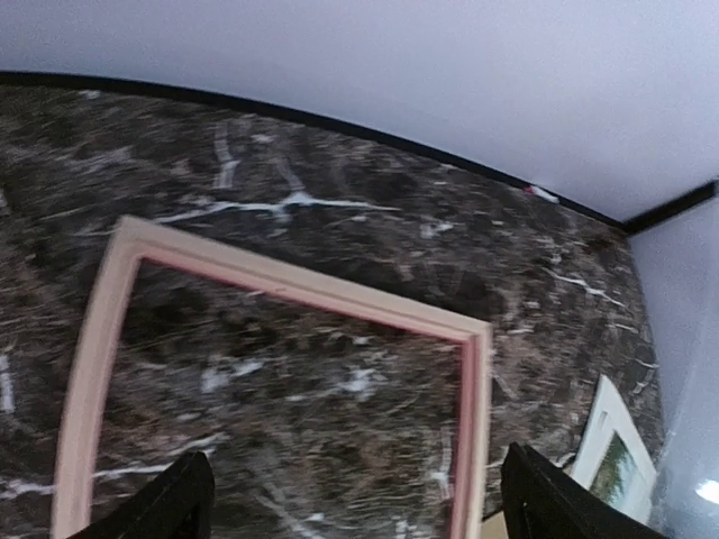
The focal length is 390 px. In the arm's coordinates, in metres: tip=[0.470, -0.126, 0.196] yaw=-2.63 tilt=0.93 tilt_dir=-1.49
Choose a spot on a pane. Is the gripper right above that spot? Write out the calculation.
Pane: pixel (320, 412)
Spot straight below the gripper: (230, 440)
Error right in the image ~ 0.068 m
Error up in the image ~ 0.023 m
Image right, in the arm's axes = (cos(yaw), sin(yaw)) = (cos(-2.63), sin(-2.63)) = (-0.872, -0.490)
Image up, in the arm's axes = (-sin(yaw), cos(yaw)) = (0.490, -0.872)
Move = error right * image right + error up * image up = 0.068 * (-0.872, -0.490) + 0.023 * (0.490, -0.872) = (-0.048, -0.053) m
Target = tip + move = (0.470, -0.126) + (-0.048, -0.053) = (0.422, -0.179) m
Distance to move = sqrt((-0.048)**2 + (-0.053)**2) = 0.072 m
Lined up (within 0.02 m)? 0.072 >= 0.02, so no
